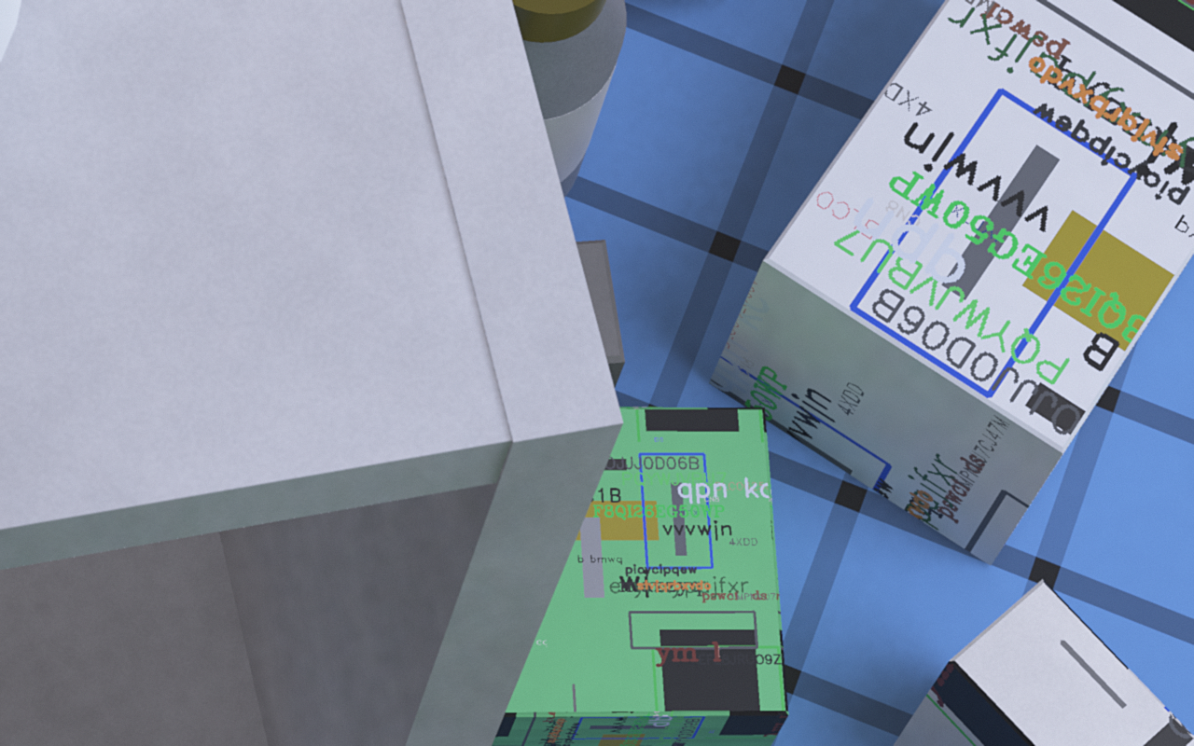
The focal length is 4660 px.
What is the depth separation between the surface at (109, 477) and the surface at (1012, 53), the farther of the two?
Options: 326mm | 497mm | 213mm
326mm
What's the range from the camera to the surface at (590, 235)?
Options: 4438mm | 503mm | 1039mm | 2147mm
1039mm
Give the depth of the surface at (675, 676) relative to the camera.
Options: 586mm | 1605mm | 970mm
970mm
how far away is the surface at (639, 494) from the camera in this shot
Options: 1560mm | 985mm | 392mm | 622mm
985mm
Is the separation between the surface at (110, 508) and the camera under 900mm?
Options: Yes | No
Yes
